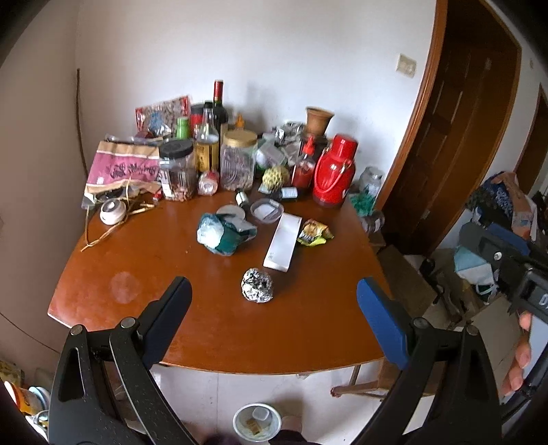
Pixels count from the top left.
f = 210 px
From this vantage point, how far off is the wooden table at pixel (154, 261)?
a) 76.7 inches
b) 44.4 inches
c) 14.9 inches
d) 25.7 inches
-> c) 14.9 inches
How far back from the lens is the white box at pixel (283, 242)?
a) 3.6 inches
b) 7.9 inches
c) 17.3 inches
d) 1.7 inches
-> c) 17.3 inches
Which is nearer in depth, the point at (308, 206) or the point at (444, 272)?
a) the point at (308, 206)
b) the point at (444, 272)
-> a) the point at (308, 206)
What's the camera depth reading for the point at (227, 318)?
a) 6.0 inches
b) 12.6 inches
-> b) 12.6 inches
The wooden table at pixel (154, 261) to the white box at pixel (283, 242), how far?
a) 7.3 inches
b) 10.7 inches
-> b) 10.7 inches
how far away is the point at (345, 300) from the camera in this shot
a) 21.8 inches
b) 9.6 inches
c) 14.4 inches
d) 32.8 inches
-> c) 14.4 inches
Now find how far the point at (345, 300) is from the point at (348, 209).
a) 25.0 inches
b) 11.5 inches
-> b) 11.5 inches
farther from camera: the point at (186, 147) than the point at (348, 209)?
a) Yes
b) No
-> b) No
